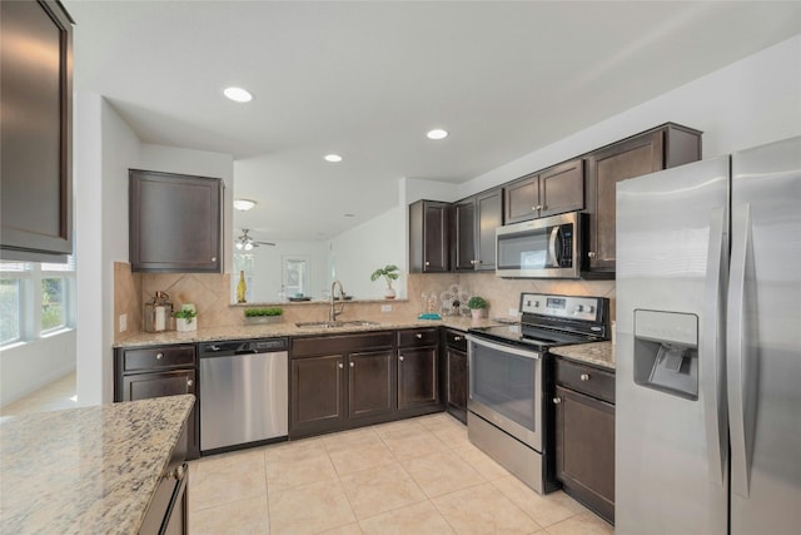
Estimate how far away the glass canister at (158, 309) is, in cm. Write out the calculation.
Edge pixels: (158, 290), (158, 332)
Real size ≈ 34.5 cm
Size in pixels = 332 − 290 = 42 px
Focal length ≈ 370 px
Distance = focal length × real size / size in pixels = 370 × 34.5 / 42 = 303.9 cm
